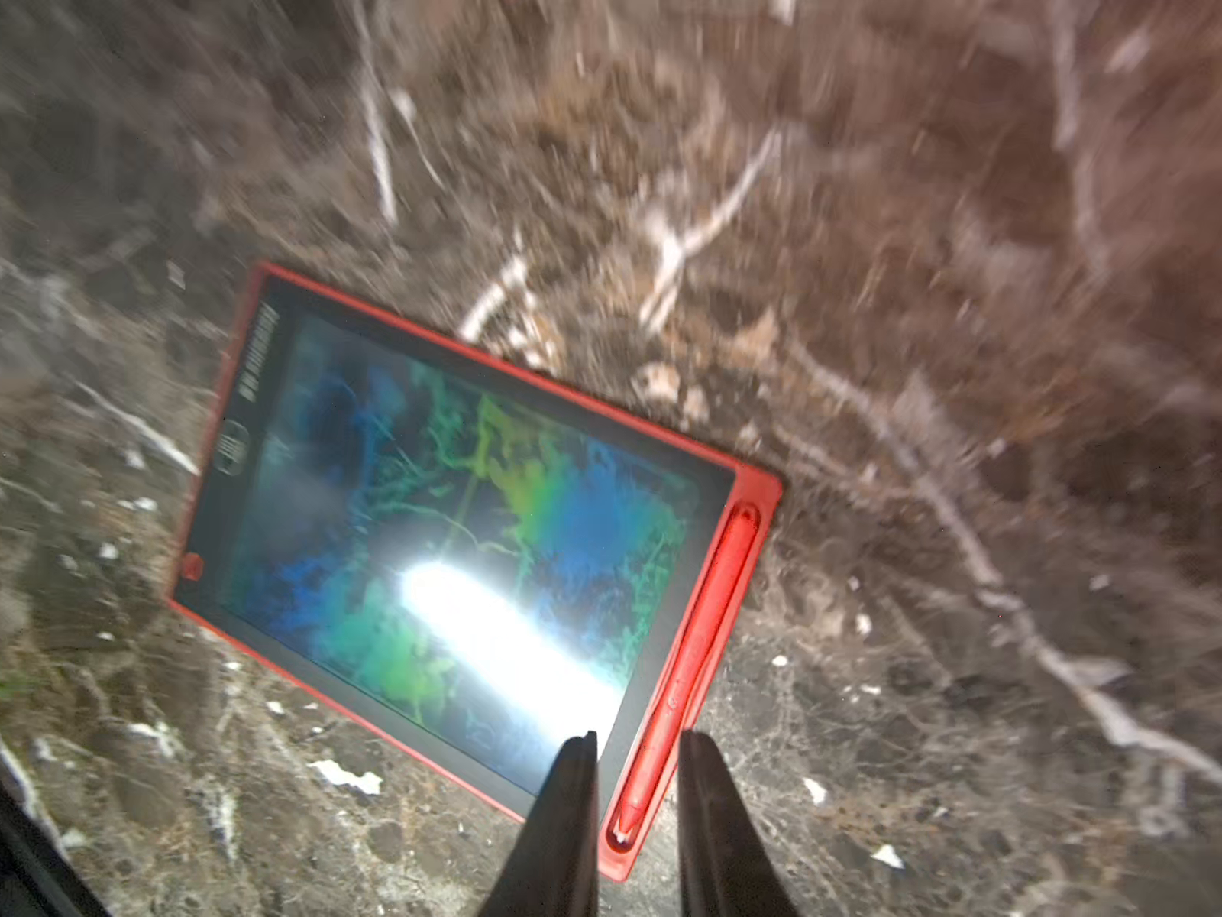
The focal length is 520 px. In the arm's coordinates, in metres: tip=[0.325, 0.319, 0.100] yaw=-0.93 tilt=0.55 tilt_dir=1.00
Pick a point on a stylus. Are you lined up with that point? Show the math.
Stylus: at (697, 644)
Where the gripper would land: (682, 645)
Gap right in the picture ≈ 0.005 m
Gap up in the picture ≈ 0.000 m
Picture right, in the arm's axes = (cos(yaw), sin(yaw)) = (cos(-0.93), sin(-0.93)) = (0.598, -0.802)
Picture up, in the arm's axes = (-sin(yaw), cos(yaw)) = (0.802, 0.598)
Move = gap right · picture right + gap up · picture up = 0.005 · (0.598, -0.802) + 0.000 · (0.802, 0.598) = (0.003, -0.004) m
New position = tip + move = (0.325, 0.319) + (0.003, -0.004) = (0.328, 0.315) m
Distance to move = √(0.003² + (-0.004)²) = 0.005 m
Lined up (within 0.02 m)? 0.005 < 0.02, so yes
